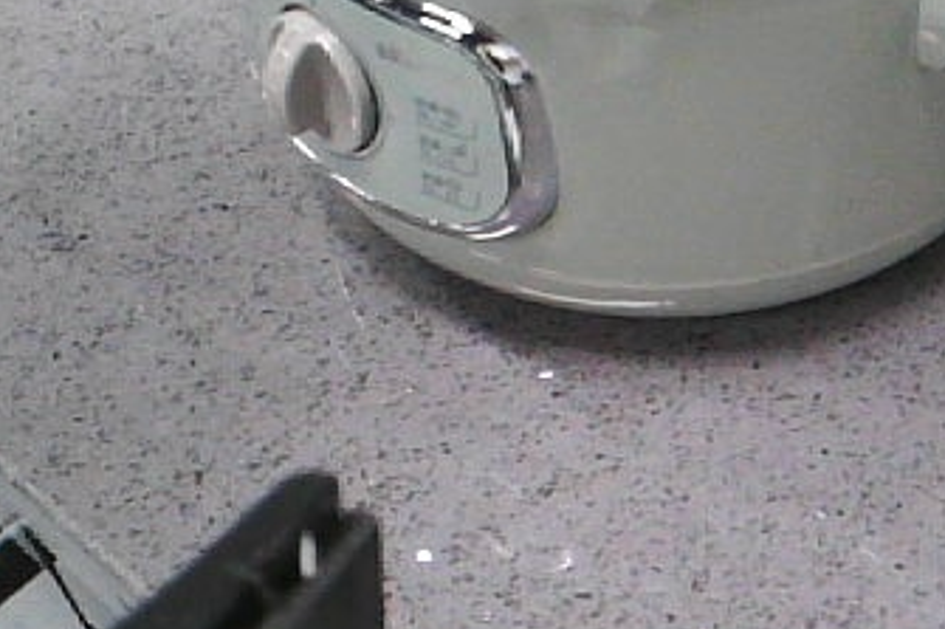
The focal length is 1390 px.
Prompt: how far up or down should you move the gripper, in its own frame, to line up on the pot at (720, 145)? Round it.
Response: 4 centimetres down.

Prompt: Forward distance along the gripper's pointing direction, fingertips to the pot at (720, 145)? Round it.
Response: 22 centimetres.

